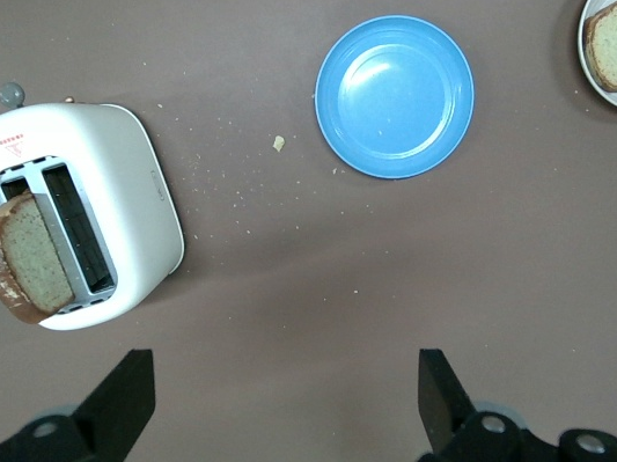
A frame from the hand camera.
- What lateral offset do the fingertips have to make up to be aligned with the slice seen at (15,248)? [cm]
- 24.3 centimeters left
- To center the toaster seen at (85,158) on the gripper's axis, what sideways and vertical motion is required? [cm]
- 20.7 centimeters left, 6.9 centimeters up
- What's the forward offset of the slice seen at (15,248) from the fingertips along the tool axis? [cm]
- 21.0 centimeters
